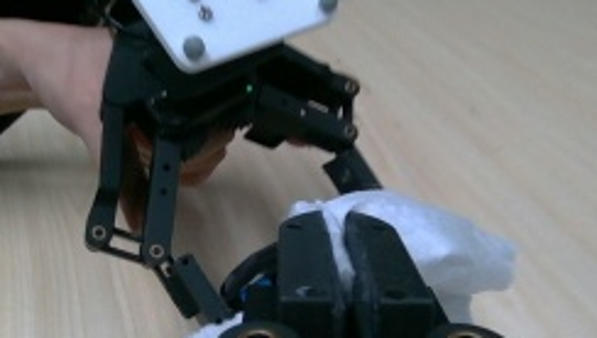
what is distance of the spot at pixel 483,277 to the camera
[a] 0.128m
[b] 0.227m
[a]
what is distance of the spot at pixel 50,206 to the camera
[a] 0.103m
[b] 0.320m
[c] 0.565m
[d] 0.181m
[b]
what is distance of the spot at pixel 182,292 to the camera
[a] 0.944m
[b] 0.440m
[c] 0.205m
[c]
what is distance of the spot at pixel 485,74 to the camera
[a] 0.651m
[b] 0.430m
[b]
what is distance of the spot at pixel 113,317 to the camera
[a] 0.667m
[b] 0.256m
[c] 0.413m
[b]
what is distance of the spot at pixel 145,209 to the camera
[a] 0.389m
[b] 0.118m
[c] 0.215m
[c]
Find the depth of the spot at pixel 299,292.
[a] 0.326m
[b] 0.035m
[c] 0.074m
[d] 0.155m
[c]
